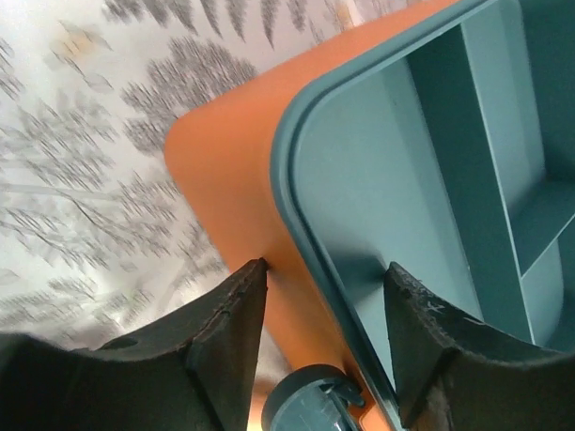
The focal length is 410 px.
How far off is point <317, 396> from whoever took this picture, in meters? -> 0.122 meters
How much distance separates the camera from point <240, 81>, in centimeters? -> 22.0 centimeters
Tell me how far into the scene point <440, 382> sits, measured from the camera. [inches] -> 2.7 inches
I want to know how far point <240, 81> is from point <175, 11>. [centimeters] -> 4.4 centimeters
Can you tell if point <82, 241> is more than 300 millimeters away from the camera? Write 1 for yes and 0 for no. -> 0
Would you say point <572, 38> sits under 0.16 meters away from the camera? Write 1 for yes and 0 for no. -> 0
